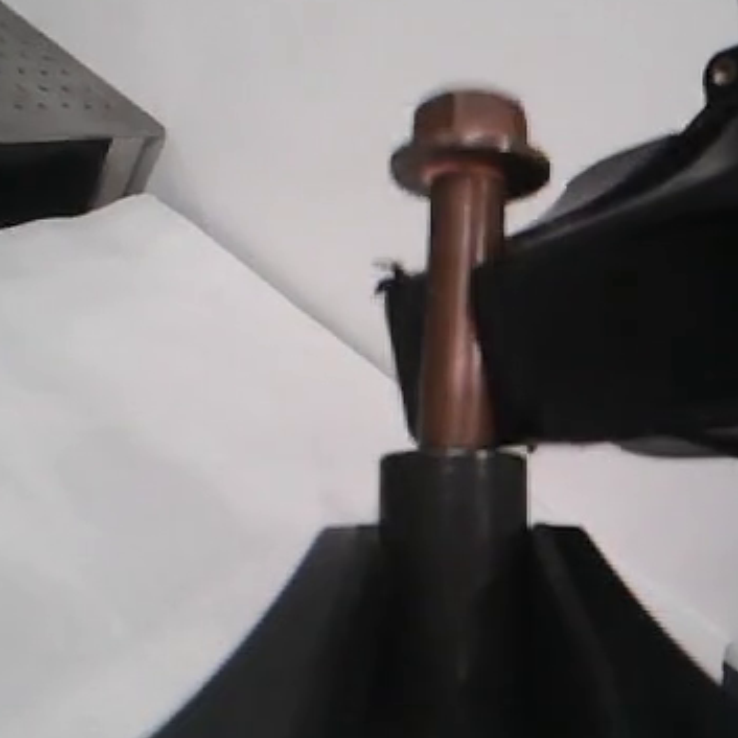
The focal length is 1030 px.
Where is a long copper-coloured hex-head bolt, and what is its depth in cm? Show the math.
Location: (471, 159)
Edge pixels: (470, 90), (470, 448)
Apparent size = 448 - 90 = 358 px
Real size ≈ 4.4 cm
Distance = focal length · real size / apparent size = 1030 · 4.4 / 358 = 12.7 cm
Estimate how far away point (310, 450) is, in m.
0.702
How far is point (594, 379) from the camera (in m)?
0.138
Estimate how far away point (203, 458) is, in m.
0.637
